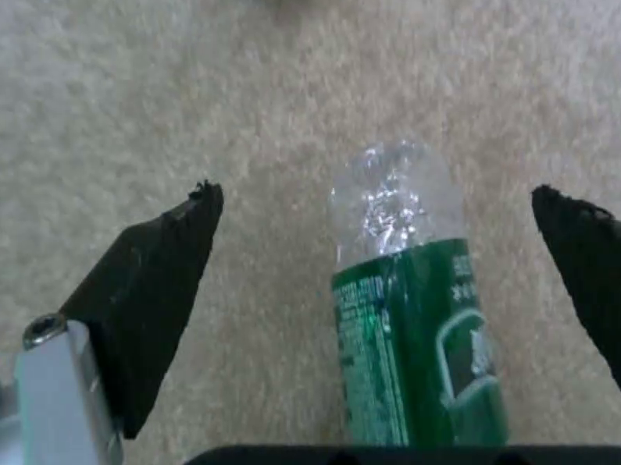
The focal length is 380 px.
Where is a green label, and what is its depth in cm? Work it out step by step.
Pixel: (421, 382)
Opposite edges: (342, 370), (486, 339)
Size in pixels = sqrt((486 - 342)**2 + (370 - 339)**2) = 147 px
True size ~ 4.7 cm
Distance = focal length * true size / size in pixels = 380 * 4.7 / 147 = 12.1 cm
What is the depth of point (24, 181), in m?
0.171
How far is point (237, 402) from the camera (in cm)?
15.8
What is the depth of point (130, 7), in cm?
20.4
